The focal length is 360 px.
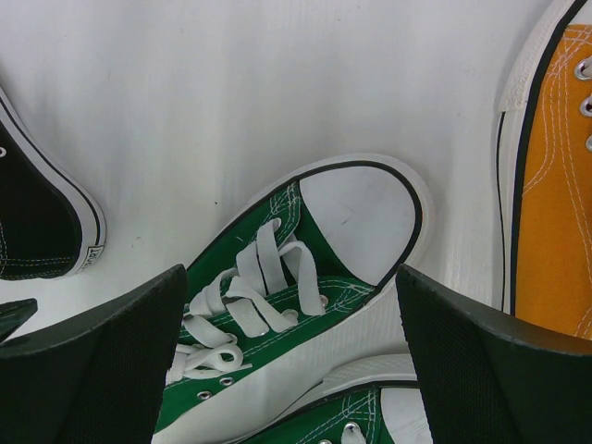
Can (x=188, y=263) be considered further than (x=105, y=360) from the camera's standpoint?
Yes

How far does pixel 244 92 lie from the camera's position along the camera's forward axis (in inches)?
9.55

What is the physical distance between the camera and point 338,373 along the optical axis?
0.22m

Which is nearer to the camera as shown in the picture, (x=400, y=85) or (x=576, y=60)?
(x=576, y=60)

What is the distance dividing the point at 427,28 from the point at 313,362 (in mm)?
219

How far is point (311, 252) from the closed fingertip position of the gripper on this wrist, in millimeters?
34

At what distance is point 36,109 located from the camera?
0.932 feet

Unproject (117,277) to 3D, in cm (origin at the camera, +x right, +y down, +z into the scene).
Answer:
(-13.4, 4.2, 27.2)

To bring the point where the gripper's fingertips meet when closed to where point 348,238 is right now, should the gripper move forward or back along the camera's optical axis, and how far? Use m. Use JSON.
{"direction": "forward", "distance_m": 0.037}

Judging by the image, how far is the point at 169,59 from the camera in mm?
255

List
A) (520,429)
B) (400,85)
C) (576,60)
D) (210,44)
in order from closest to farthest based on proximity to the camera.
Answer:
(520,429)
(576,60)
(400,85)
(210,44)

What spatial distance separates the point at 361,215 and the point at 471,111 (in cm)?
9.5

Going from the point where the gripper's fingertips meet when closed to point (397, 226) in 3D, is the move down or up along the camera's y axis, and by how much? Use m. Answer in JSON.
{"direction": "up", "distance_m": 0.019}

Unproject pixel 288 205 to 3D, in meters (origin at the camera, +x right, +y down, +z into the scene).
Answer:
(-0.003, -0.009, 0.199)

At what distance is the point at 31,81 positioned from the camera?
284 mm

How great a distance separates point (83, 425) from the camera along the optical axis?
7.6cm

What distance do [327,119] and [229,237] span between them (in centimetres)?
9.6

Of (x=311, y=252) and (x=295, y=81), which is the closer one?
(x=311, y=252)

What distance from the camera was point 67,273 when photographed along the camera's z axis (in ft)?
0.84

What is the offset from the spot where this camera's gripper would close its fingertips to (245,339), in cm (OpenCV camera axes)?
(-2.3, 4.0, 3.9)

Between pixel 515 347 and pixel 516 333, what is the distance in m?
0.01

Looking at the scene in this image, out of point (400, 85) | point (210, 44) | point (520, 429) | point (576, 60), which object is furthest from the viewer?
point (210, 44)

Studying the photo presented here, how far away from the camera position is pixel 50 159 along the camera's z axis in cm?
28.3

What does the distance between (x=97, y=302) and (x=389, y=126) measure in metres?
0.25

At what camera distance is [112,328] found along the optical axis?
0.09 metres

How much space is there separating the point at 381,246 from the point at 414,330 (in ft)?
0.22

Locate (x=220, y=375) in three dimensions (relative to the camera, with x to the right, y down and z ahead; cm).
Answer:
(-3.8, 8.0, 18.8)
